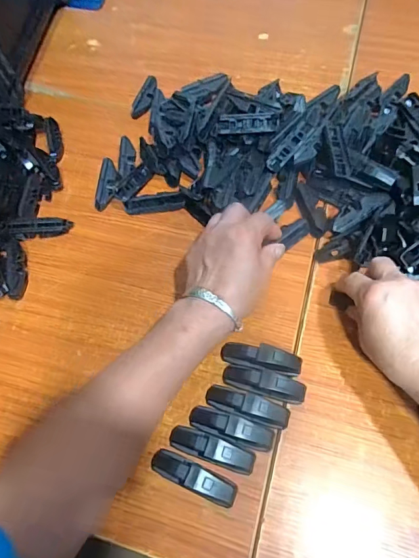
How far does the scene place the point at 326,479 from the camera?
349 mm

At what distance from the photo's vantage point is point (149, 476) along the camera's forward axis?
0.361 m

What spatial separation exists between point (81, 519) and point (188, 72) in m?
0.612

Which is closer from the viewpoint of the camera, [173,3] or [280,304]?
[280,304]

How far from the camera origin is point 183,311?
34.6cm

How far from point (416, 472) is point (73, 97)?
63.5 cm

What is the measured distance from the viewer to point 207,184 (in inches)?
18.32

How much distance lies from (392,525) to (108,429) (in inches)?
9.66

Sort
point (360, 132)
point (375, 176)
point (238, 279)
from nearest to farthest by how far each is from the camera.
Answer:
1. point (238, 279)
2. point (375, 176)
3. point (360, 132)

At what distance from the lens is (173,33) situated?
0.692m

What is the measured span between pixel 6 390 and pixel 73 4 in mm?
706

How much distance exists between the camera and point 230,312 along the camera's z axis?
0.352 metres

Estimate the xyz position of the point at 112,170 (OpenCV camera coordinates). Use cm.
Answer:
(-12.4, -13.9, 52.1)

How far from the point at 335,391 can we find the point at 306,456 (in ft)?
0.217

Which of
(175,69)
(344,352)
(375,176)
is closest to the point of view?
(344,352)

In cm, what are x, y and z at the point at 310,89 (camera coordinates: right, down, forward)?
(14.7, -27.4, 58.9)

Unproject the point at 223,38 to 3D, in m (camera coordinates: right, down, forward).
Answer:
(0.023, -0.398, 0.672)

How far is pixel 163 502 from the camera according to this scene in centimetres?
34.9

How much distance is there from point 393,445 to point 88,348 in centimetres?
30.5

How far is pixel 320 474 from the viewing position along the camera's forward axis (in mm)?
351

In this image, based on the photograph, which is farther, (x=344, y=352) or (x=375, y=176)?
(x=375, y=176)

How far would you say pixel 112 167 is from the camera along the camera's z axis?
0.524 m

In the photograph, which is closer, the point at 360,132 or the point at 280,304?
the point at 280,304
